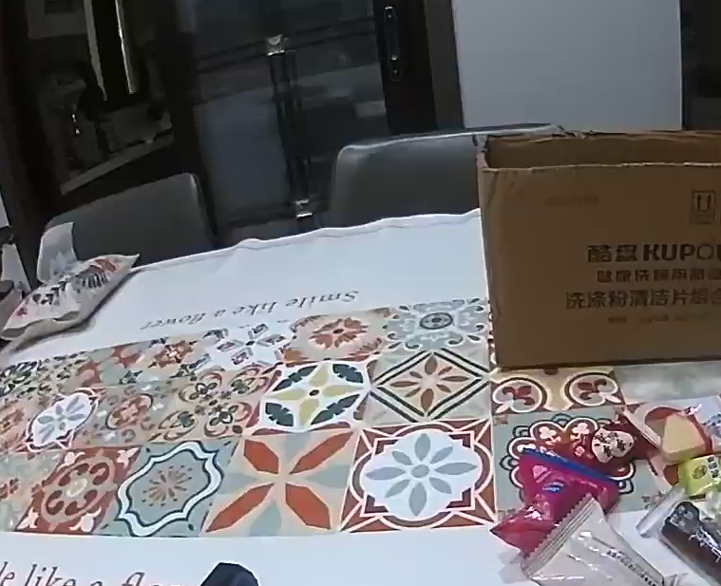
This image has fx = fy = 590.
The open brown cardboard box seen at (647, 252) appears at a camera distance of 35.2 centimetres.
In this image, the depth of the patterned pouch seen at (72, 290) is roughly 73.8 centimetres.
From the viewpoint of this photo, the tiled runner seen at (177, 442) is 43.1 centimetres away.
The camera is separated from the dark stick packet seen at (713, 553) by 21.3 centimetres.
From the look of it, the magenta packet seen at (557, 489) is 25.4 centimetres from the camera.
The camera's distance to the pale pink pouch seen at (604, 581) comes out to 20.3 centimetres.
